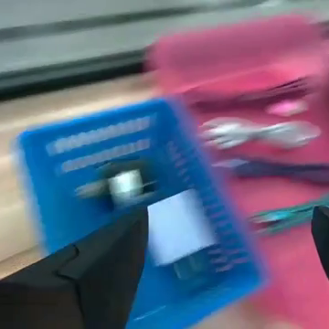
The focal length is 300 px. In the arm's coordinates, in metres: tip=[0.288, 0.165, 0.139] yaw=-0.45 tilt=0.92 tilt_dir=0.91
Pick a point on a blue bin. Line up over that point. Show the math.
Blue bin: at (67, 150)
Where the gripper would land: (167, 287)
Gap right in the image ≈ -0.093 m
Gap up in the image ≈ 0.096 m
Image right, in the arm's axes = (cos(yaw), sin(yaw)) = (cos(-0.45), sin(-0.45)) = (0.900, -0.435)
Image up, in the arm's axes = (-sin(yaw), cos(yaw)) = (0.435, 0.900)
Move = gap right × image right + gap up × image up = -0.093 × (0.900, -0.435) + 0.096 × (0.435, 0.900) = (-0.042, 0.127) m
New position = tip + move = (0.288, 0.165) + (-0.042, 0.127) = (0.246, 0.292) m
Distance to move = √((-0.042)² + 0.127²) = 0.134 m
Lined up before moving (within 0.02 m)? 0.134 ≥ 0.02, so no
